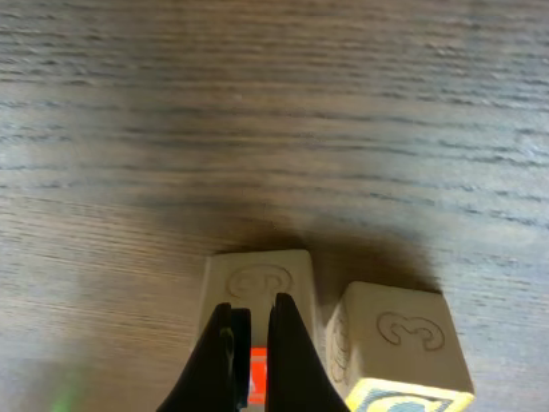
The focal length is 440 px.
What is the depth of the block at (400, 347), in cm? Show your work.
Physical span ≈ 3.7 cm
Edge pixels: (326, 347), (460, 347)
Span in the image = 460 - 326 = 134 px
Distance from the camera = focal length · physical span / span in the image = 440 · 3.7 / 134 = 12.1 cm
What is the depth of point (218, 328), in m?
0.080
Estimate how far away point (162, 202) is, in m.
0.117
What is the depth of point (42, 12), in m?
0.087
